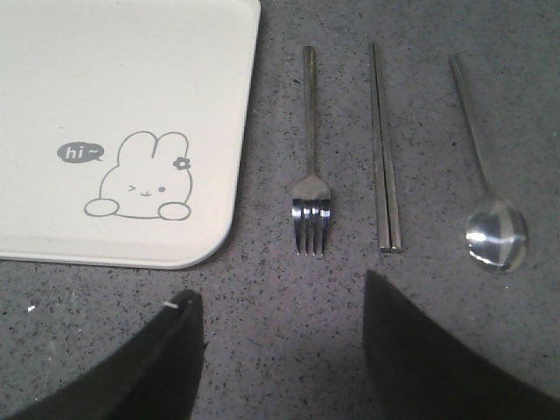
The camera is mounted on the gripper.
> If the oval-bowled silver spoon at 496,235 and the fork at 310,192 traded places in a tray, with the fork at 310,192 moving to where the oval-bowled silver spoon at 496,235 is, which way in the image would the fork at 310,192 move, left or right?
Right
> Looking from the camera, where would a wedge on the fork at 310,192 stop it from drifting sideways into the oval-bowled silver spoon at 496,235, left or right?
Right
